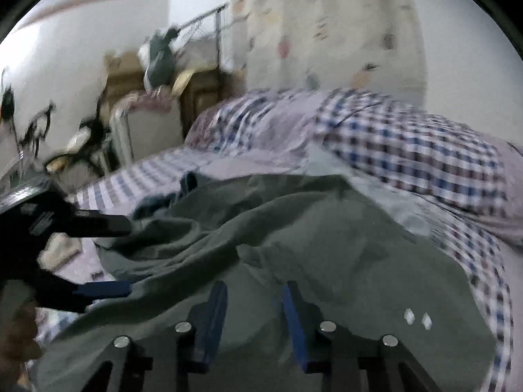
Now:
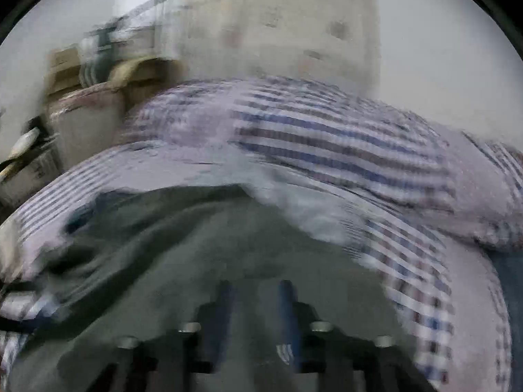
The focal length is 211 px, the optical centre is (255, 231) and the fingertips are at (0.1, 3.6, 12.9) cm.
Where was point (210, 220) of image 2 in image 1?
[316, 205]
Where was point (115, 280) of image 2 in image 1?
[213, 256]
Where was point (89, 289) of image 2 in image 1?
[178, 265]
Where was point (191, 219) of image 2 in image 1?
[294, 203]
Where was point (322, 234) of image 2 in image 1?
[411, 227]
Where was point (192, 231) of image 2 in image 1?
[298, 214]
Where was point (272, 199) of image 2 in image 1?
[368, 193]
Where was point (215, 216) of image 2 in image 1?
[320, 202]
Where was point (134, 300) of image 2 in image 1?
[236, 279]
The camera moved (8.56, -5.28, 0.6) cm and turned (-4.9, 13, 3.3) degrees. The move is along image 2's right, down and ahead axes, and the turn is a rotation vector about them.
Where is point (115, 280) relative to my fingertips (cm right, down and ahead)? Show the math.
Match in image 1: (213, 256)
Lens distortion: too large to triangulate
Estimated depth ~ 23.7 cm
Right of the camera ~ -19.2 cm
Down from the camera ~ 6.7 cm
Offset = (right, down, depth) - fingertips = (-19.2, 6.7, 23.7) - (0.1, 3.6, 12.9) = (-19.3, 3.1, 10.8) cm
Between the fingers? no
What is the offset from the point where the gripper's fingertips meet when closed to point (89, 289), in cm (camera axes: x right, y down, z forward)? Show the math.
Match in image 1: (178, 265)
Lens distortion: too large to triangulate
Estimated depth ~ 21.3 cm
Right of the camera ~ -22.8 cm
Down from the camera ~ 8.0 cm
Offset = (right, down, depth) - fingertips = (-22.8, 8.0, 21.3) - (0.1, 3.6, 12.9) = (-22.9, 4.4, 8.4) cm
Between the fingers? no
